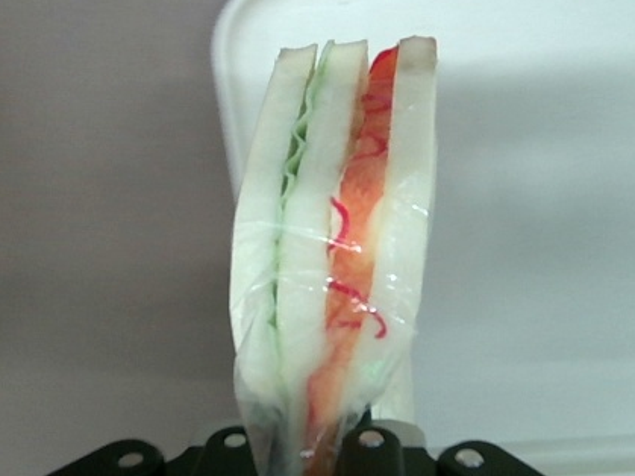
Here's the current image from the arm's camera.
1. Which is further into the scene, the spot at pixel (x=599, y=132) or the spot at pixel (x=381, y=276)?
the spot at pixel (x=599, y=132)
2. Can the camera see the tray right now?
yep
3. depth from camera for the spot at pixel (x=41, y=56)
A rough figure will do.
0.26 m
